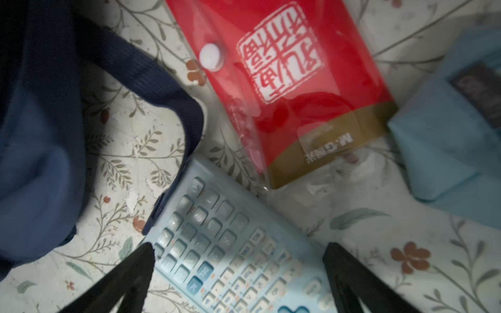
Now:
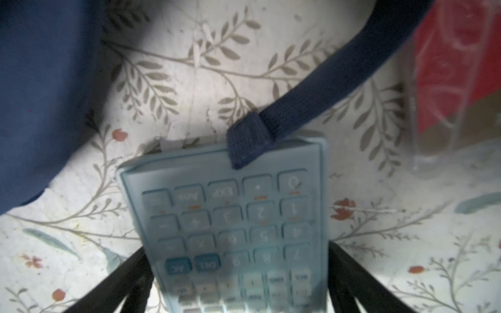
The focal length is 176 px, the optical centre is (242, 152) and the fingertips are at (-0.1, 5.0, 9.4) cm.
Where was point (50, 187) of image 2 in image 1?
[77, 234]
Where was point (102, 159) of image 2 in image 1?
[100, 214]
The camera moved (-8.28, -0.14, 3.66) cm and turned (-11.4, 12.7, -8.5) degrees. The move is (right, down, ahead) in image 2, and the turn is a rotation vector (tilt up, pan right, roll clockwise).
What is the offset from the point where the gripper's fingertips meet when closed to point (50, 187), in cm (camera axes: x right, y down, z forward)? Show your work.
Same point in image 1: (77, 234)
Lens distortion: small
Without the rotation = (77, 234) rotated by (11.4, -12.7, 8.5) degrees = (-12, 179)
Shift in x = -12 - 50 = -62 px
Pixels from centre = -12 - 242 = -254 px
Depth = (focal length × move right - pixels from centre × move ahead) / shift = (176 × (-8.28) - (-254) × 3.66) / (-62) = (-1457.28 - (-929.64)) / (-62) = -527.64 / (-62) = 8.5 cm
Right of the camera = (x - centre x) × depth / focal length = (50 - 242) × 8.5 / 176 = -9.3 cm
Down from the camera = (y - centre y) × depth / focal length = (187 - 152) × 8.5 / 176 = 1.7 cm
From the fingertips = (right, down, depth) - fingertips = (-9.3, 1.7, 8.5) - (-0.1, 5.0, 9.4) = (-9.2, -3.3, -0.9) cm
Between the fingers? no
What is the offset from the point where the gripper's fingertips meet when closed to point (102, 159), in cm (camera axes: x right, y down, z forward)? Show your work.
Same point in image 1: (100, 214)
Lens distortion: small
Without the rotation = (100, 214) rotated by (11.4, -12.7, 8.5) degrees = (22, 158)
Shift in x = 22 - 102 = -80 px
Pixels from centre = 22 - 242 = -220 px
Depth = (focal length × move right - pixels from centre × move ahead) / shift = (176 × (-8.28) - (-220) × 3.66) / (-80) = (-1457.28 - (-805.2)) / (-80) = -652.08 / (-80) = 8.2 cm
Right of the camera = (x - centre x) × depth / focal length = (102 - 242) × 8.2 / 176 = -6.5 cm
Down from the camera = (y - centre y) × depth / focal length = (159 - 152) × 8.2 / 176 = 0.3 cm
From the fingertips = (right, down, depth) - fingertips = (-6.5, 0.3, 8.2) - (-0.1, 5.0, 9.4) = (-6.4, -4.7, -1.2) cm
Between the fingers? no
